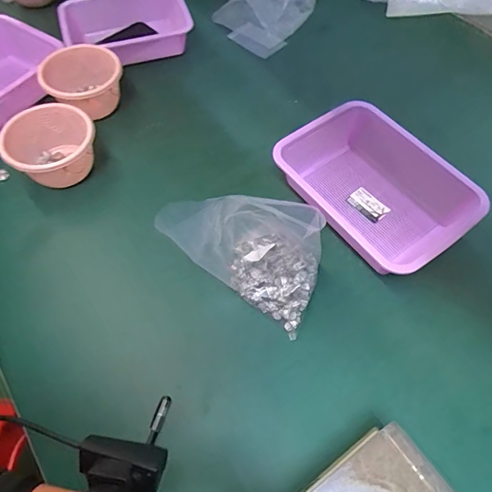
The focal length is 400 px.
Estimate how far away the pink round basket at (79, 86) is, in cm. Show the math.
Endpoints: (37, 73), (122, 73)
Actual span ~ 16.2 cm
Span in the image = 122 - 37 = 85 px
Depth = focal length * actual span / span in the image = 400 * 16.2 / 85 = 76.2 cm
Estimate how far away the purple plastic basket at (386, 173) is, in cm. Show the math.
Endpoints: (315, 118), (448, 248)
Actual span ~ 31.3 cm
Span in the image = sqrt((448 - 315)**2 + (248 - 118)**2) = 186 px
Depth = focal length * actual span / span in the image = 400 * 31.3 / 186 = 67.3 cm
